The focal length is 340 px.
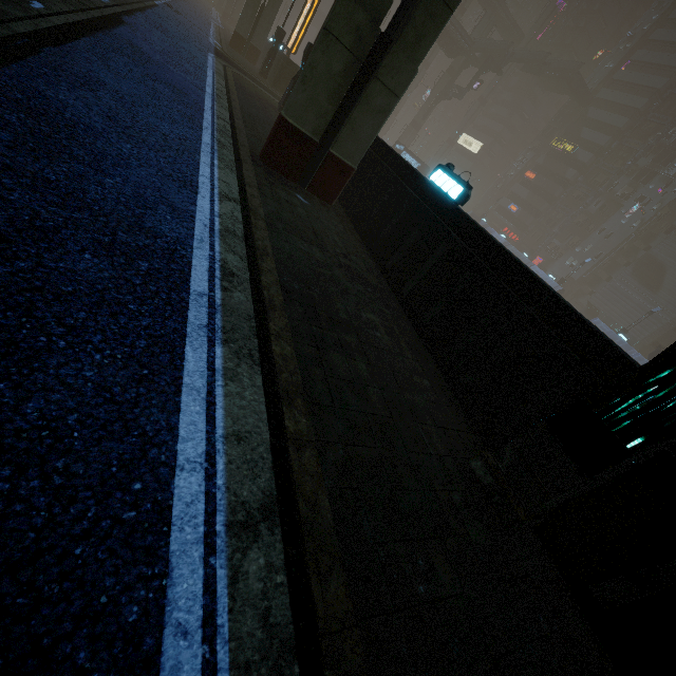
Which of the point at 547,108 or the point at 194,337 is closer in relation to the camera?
the point at 194,337

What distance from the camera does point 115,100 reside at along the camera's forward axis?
5.56 m

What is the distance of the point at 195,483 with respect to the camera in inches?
83.0

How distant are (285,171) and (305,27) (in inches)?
857

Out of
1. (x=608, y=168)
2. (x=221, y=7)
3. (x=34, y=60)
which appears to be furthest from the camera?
(x=221, y=7)

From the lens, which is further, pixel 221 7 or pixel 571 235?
pixel 221 7

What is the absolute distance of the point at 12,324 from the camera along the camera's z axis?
2.12 meters

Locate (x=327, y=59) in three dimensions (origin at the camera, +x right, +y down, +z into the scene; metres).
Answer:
(-0.21, -5.82, 7.07)

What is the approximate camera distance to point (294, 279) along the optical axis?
486cm

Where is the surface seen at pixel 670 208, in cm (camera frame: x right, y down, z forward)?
(4837, -1884, 4922)

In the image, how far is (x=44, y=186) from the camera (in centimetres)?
317

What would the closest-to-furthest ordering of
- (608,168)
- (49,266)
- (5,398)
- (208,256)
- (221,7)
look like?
(5,398) < (49,266) < (208,256) < (608,168) < (221,7)

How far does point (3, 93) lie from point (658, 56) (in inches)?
3219

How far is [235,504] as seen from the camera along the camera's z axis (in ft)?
7.09

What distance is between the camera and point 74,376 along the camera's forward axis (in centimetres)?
212

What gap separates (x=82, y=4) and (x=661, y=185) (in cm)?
6897

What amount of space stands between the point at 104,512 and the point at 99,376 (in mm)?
883

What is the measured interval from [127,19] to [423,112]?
199ft

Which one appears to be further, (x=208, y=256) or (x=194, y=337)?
(x=208, y=256)

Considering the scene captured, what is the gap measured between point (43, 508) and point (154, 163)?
15.6 ft

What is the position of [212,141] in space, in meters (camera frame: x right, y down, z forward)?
(-2.64, -4.15, 7.12)

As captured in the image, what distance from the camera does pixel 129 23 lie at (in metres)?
10.3

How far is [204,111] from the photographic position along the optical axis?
8.37 meters
